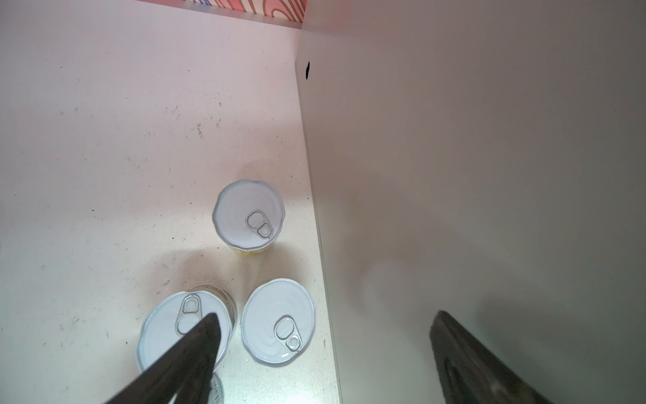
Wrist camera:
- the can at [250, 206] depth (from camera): 247 millimeters
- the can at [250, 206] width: 72 millimeters
